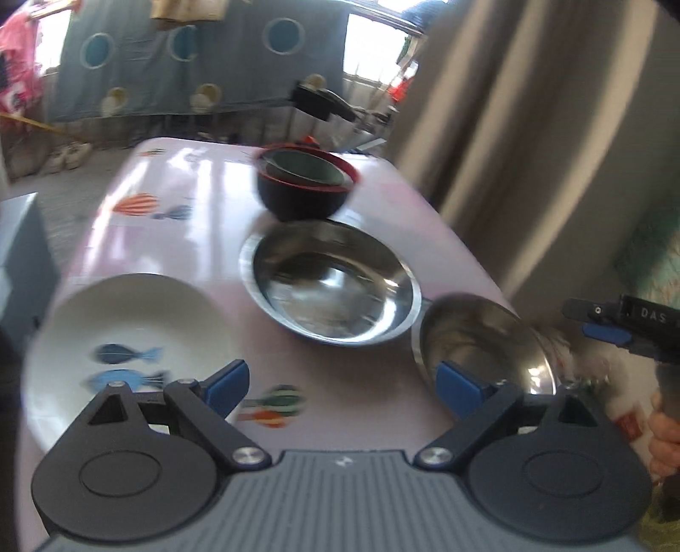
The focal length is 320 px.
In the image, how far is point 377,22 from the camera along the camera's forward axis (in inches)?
52.09

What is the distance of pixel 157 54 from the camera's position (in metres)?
1.12

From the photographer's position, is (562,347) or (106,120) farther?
(106,120)

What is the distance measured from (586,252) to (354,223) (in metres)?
0.89

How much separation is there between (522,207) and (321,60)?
1.32 meters

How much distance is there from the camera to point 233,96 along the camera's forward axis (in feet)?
4.69

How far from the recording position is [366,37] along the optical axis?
1.41 metres

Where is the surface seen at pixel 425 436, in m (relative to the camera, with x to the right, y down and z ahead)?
(0.073, 0.129, 0.252)

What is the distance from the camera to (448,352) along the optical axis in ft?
1.05

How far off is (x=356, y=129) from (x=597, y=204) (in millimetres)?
1157

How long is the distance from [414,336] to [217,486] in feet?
0.85

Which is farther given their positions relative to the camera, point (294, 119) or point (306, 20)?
point (294, 119)

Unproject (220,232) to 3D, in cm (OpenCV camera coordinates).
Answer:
(-15.5, -7.3, 37.7)

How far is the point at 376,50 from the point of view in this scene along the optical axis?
148.4 centimetres

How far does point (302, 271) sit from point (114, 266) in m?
0.22

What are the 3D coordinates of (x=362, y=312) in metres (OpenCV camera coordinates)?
(0.021, 0.024, 0.336)

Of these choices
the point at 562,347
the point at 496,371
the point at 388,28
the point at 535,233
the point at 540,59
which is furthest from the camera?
the point at 388,28

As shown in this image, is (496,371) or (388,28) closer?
(496,371)

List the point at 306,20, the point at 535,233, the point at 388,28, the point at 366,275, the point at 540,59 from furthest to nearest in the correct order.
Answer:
the point at 388,28 → the point at 306,20 → the point at 535,233 → the point at 540,59 → the point at 366,275

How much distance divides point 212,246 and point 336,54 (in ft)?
5.35

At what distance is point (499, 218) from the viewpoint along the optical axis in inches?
38.82

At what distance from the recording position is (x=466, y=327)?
34.9 centimetres

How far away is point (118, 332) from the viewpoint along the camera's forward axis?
233 mm
